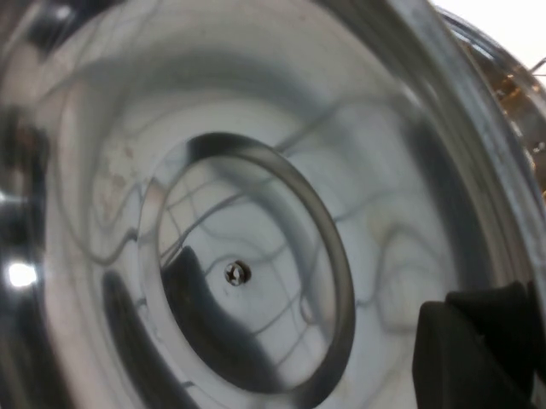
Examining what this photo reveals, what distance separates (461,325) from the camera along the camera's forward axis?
9.9 cm

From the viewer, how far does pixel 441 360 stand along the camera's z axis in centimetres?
8.8

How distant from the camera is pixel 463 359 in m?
0.086

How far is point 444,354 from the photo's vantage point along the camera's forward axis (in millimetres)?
88

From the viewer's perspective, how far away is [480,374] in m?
0.081
